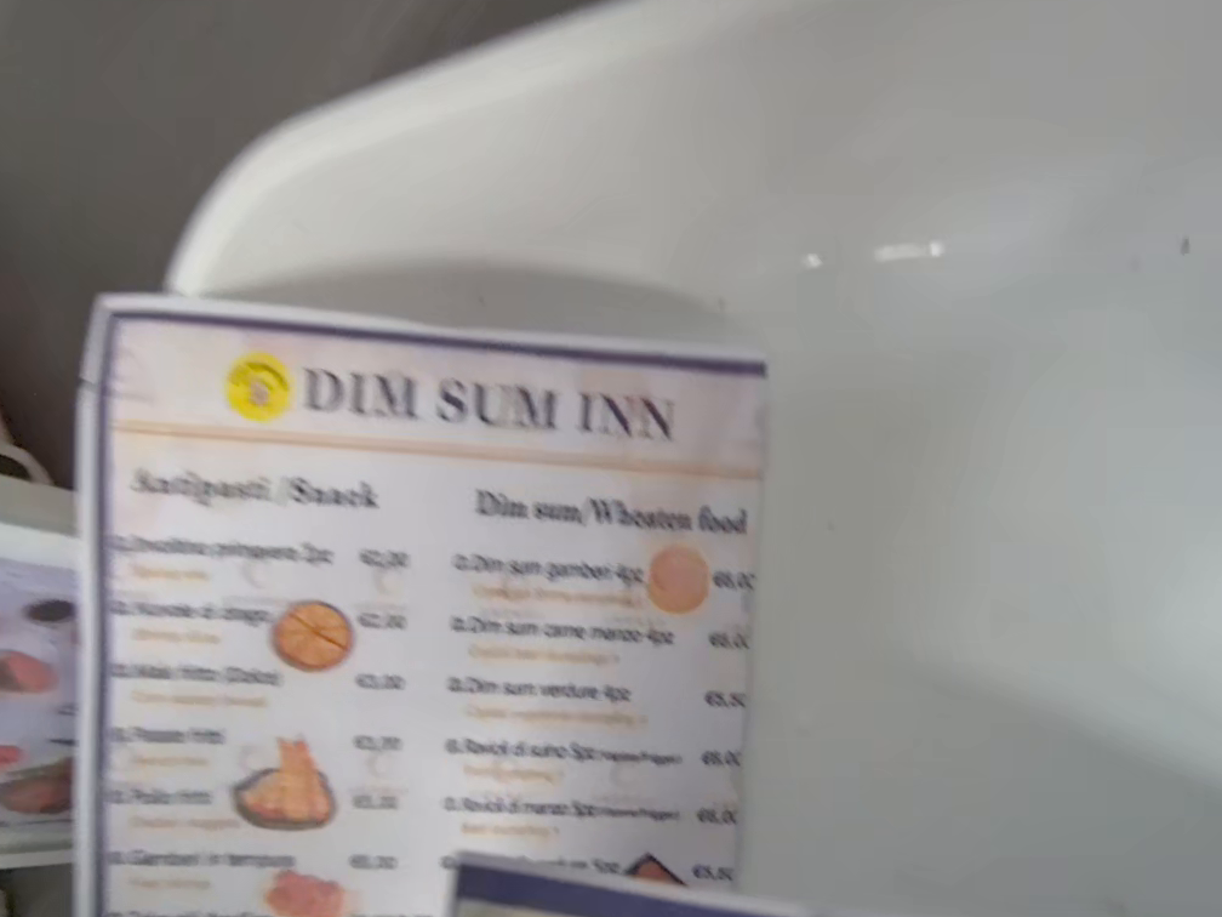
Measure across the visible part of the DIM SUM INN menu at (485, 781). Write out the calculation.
Physical size ≈ 13.7 cm
Edges: (96, 777), (737, 784)
Size in the image = √((737 - 96)² + (784 - 777)²) = 641 px
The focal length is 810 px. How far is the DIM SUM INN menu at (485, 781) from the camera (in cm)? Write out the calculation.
Depth = focal length · physical size / size in the image = 810 · 13.7 / 641 = 17.3 cm
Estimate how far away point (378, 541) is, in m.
0.167
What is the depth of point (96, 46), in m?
0.311
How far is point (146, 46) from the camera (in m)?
0.295
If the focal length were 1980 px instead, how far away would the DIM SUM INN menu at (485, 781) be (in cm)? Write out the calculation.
Depth = focal length · physical size / size in the image = 1980 · 13.7 / 641 = 42.3 cm
